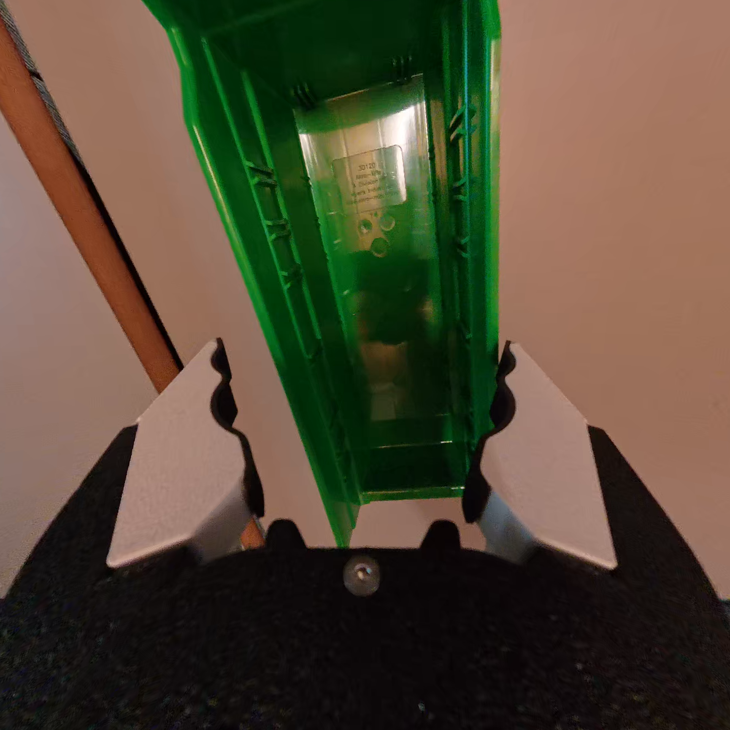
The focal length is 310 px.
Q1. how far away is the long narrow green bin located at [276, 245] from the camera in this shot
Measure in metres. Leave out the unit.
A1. 0.15

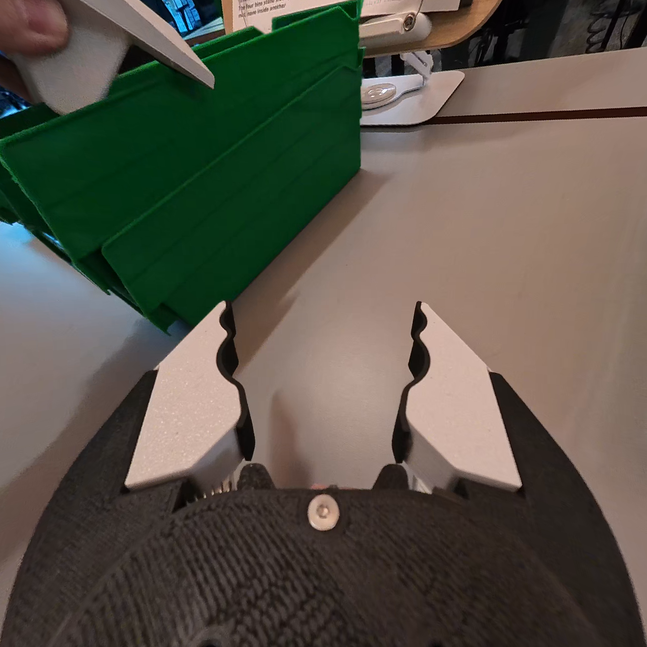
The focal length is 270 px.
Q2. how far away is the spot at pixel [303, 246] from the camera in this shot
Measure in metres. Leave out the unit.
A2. 0.27

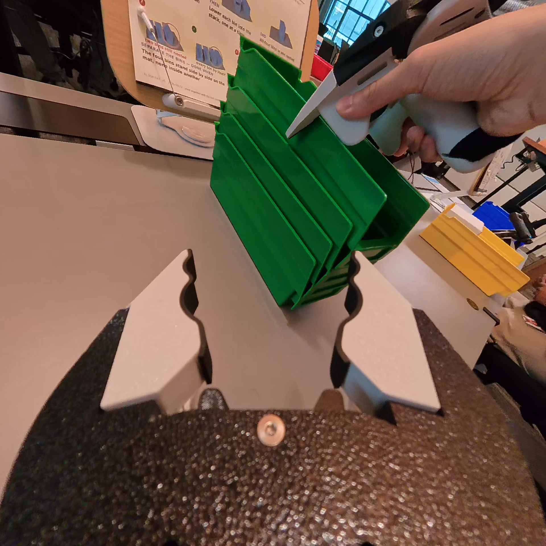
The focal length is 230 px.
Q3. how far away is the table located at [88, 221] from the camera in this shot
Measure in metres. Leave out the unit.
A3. 0.27

